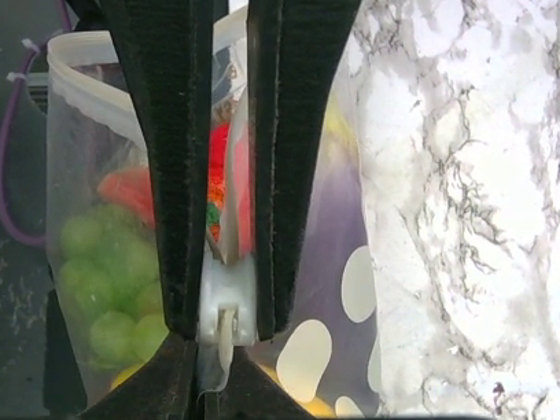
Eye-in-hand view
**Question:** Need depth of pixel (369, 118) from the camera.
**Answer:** 49.9 cm

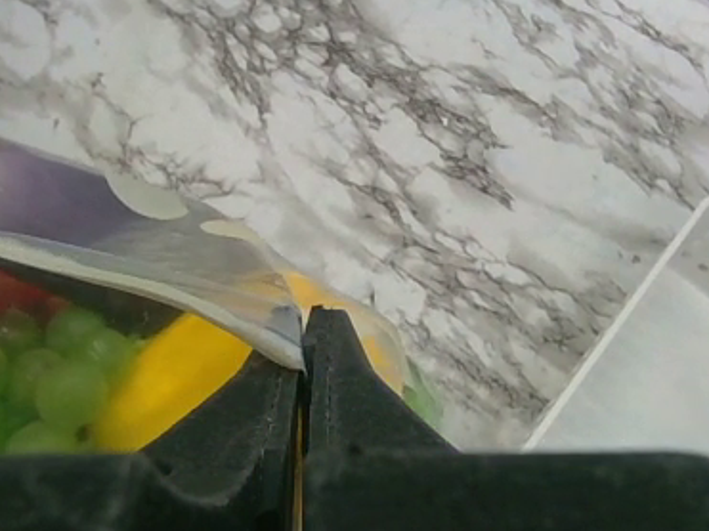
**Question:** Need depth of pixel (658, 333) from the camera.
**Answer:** 55.6 cm

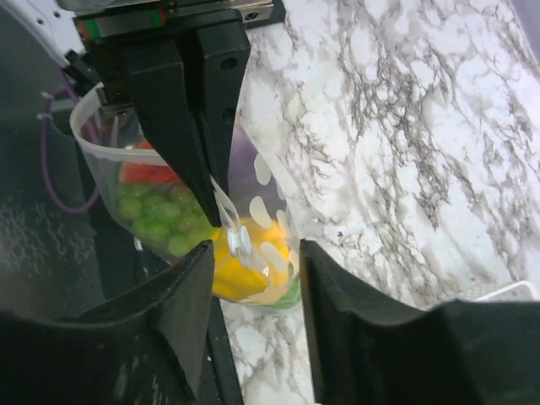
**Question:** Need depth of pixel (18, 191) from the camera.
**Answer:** 47.5 cm

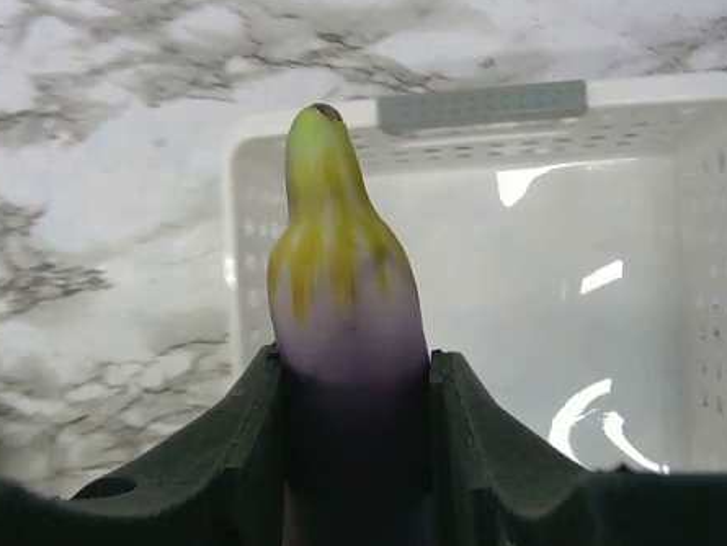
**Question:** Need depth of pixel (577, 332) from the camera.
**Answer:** 31.5 cm

